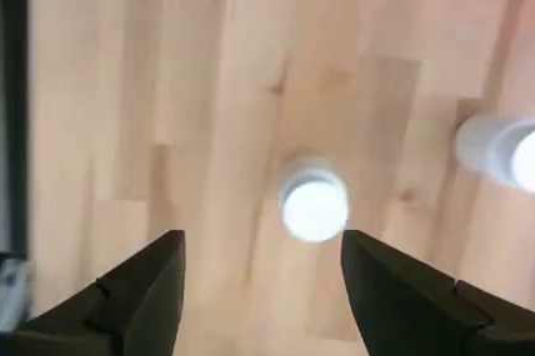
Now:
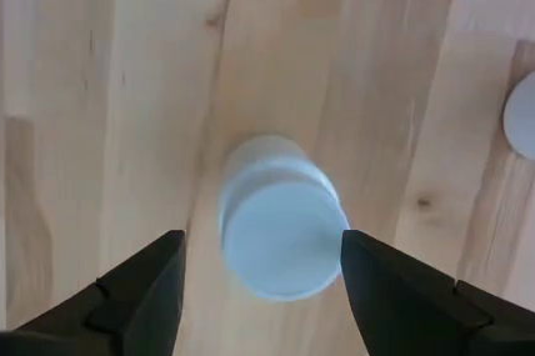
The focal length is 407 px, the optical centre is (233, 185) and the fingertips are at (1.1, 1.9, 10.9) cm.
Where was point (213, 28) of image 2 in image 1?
[276, 93]
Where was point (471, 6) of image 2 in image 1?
[431, 79]
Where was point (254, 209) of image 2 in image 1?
[298, 197]
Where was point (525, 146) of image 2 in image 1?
[468, 162]
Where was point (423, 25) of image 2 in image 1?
[401, 91]
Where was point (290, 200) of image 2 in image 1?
[319, 193]
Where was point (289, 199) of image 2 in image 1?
[318, 192]
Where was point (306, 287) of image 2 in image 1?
[329, 231]
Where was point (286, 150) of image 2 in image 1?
[318, 164]
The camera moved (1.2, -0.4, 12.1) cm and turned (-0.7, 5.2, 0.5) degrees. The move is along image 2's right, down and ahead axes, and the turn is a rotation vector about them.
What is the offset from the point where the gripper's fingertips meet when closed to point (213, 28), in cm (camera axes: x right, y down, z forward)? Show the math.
In image 1: (276, 93)
Lens distortion: small
Without the rotation = (276, 93) rotated by (0.7, -5.2, -0.5) degrees = (238, 88)
Disparity in y = 88 - 28 = 60 px
Pixels from centre = 88 - 185 = -97 px
Depth = (focal length × move down - pixels from centre × move ahead) / disparity = (407 × (-0.4) - (-97) × 12.1) / 60 = (-162.8 - (-1173.7)) / 60 = 1010.9 / 60 = 16.8 cm
Right of the camera = (x - centre x) × depth / focal length = (213 - 233) × 16.8 / 407 = -0.8 cm
Down from the camera = (y - centre y) × depth / focal length = (28 - 185) × 16.8 / 407 = -6.5 cm
Offset = (right, down, depth) - fingertips = (-0.8, -6.5, 16.8) - (1.1, 1.9, 10.9) = (-1.9, -8.4, 5.9) cm
If I closed now, would that point be between the fingertips? no
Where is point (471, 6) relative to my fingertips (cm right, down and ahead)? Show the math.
In image 1: (431, 79)
Lens distortion: small
Without the rotation = (431, 79) rotated by (0.7, -5.2, -0.5) degrees = (387, 76)
Disparity in x = 387 - 471 = -84 px
Pixels from centre = 387 - 233 = 154 px
Depth = (focal length × move right - pixels from centre × move ahead) / disparity = (407 × 1.2 - 154 × 12.1) / (-84) = (488.4 - 1863.4) / (-84) = -1375 / (-84) = 16.4 cm
Right of the camera ≈ 9.8 cm
Down from the camera ≈ -7.3 cm
Offset = (right, down, depth) - fingertips = (9.8, -7.3, 16.4) - (1.1, 1.9, 10.9) = (8.7, -9.2, 5.5) cm
If I closed now, would that point be between the fingertips? no
